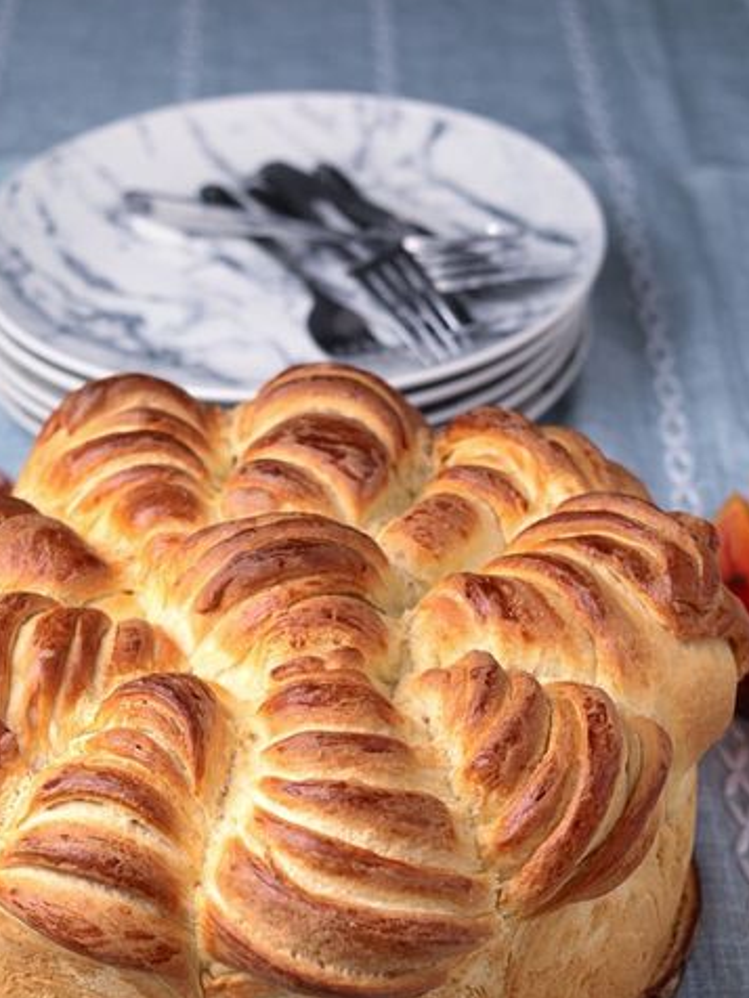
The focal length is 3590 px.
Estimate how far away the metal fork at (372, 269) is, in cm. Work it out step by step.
Opposite edges: (273, 162), (468, 340)
Physical size ≈ 9.2 cm
Apparent size = √((468 - 273)² + (340 - 162)²) = 264 px
Distance = focal length × physical size / apparent size = 3590 × 9.2 / 264 = 125.1 cm
